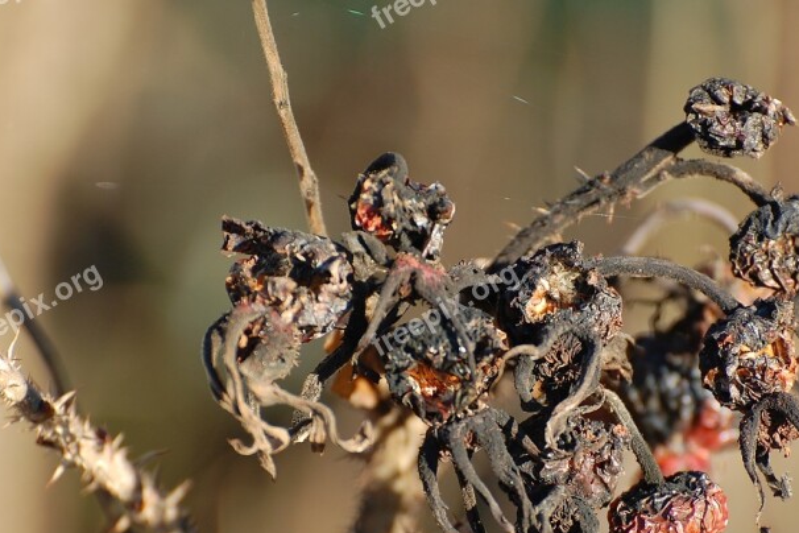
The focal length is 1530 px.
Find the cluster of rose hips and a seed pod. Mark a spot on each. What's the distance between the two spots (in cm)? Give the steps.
Cluster of rose hips: at (549, 364), depth ~ 20.1 cm
Seed pod: at (288, 277), depth ~ 19.4 cm
Gap across the image ~ 3.5 cm
Depth gap = 20.1 - 19.4 = 0.7 cm
Total distance = sqrt(gap across the image**2 + depth gap**2) = sqrt(3.5**2 + 0.7**2) = 3.6 cm
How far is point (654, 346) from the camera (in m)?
0.248
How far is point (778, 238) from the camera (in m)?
0.212
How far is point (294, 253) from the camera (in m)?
0.193
